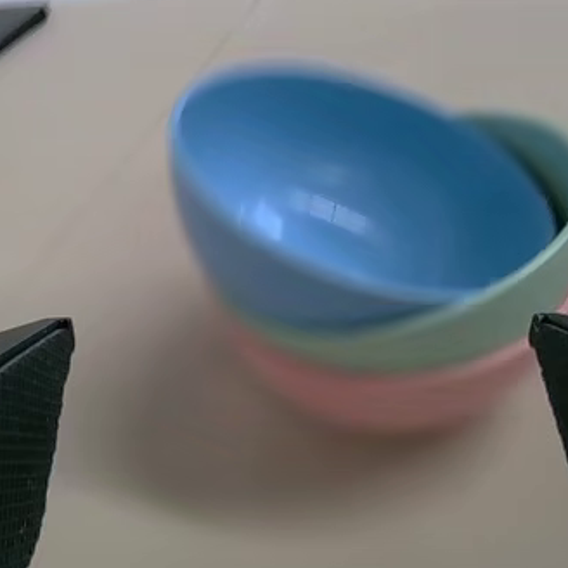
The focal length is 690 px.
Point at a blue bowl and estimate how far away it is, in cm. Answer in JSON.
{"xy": [342, 206], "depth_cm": 29.0}
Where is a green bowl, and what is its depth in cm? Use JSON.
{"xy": [458, 333], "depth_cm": 19.3}
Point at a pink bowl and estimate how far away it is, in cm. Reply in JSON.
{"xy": [435, 399], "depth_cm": 21.7}
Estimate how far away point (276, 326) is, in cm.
21.5
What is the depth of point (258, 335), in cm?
22.8
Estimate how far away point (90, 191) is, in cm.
44.8
